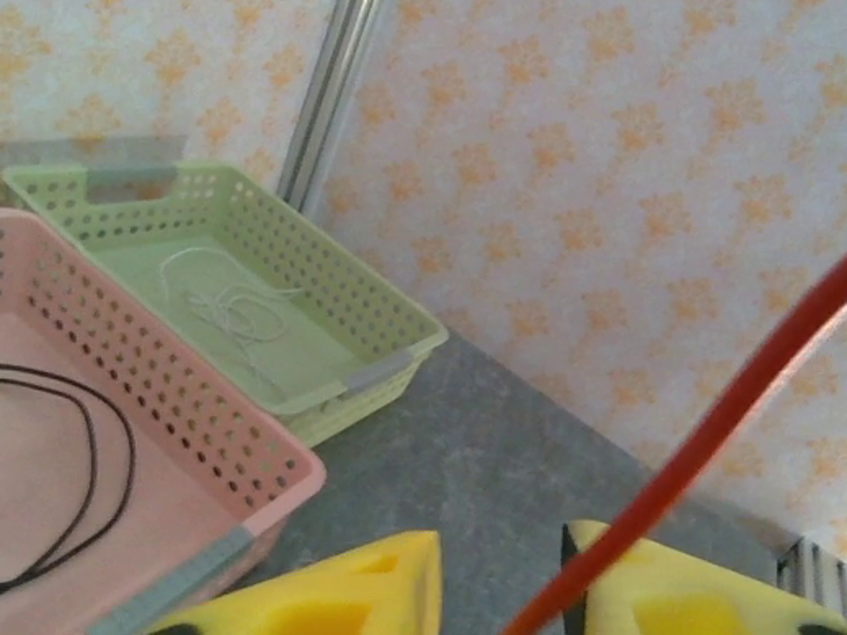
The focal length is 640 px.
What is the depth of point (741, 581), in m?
0.07
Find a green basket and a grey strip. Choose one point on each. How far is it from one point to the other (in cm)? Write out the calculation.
Green basket: at (348, 351), depth ~ 60.2 cm
Grey strip: at (116, 629), depth ~ 25.3 cm
Offset across the image ~ 9.4 cm
Depth offset = 60.2 - 25.3 = 34.9 cm
Distance = sqrt(offset across the image**2 + depth offset**2) = sqrt(9.4**2 + 34.9**2) = 36.1 cm
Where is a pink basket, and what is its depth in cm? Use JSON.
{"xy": [221, 472], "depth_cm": 40.4}
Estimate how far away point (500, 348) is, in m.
0.78
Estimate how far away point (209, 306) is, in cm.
56.3
